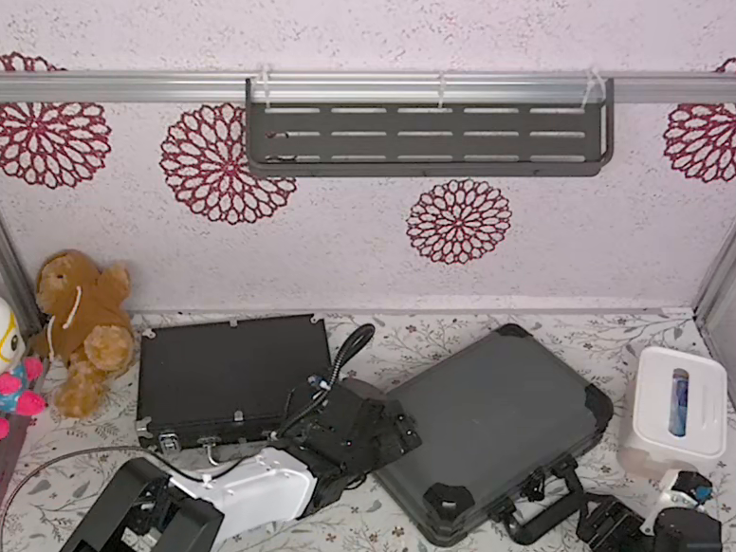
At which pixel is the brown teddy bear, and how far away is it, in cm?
(88, 335), 100.4 cm
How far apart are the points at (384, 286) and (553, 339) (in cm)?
30.5
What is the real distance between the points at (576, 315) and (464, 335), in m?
0.212
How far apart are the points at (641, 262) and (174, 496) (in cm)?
97.3
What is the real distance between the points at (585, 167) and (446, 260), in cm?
30.7
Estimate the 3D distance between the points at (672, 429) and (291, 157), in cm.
67.9
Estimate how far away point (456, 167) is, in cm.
95.6
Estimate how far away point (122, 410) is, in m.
1.112
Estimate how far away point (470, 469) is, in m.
0.941
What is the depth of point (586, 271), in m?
1.233
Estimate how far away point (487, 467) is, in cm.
93.9
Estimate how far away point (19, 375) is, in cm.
103.3
